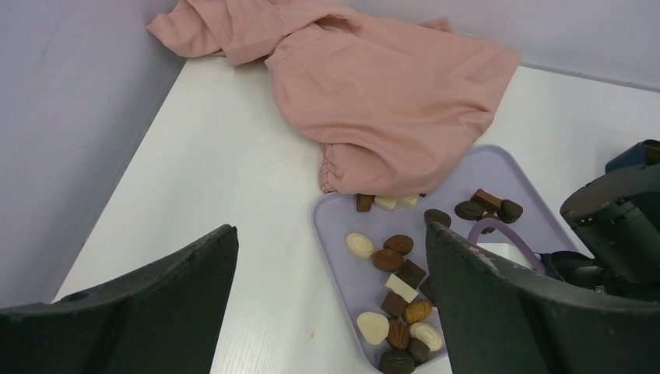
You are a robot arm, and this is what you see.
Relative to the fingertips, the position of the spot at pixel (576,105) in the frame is higher.
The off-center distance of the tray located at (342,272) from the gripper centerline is 1 cm to the right.
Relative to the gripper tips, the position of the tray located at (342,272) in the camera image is lower.
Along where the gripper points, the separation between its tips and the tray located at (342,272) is 9 cm.
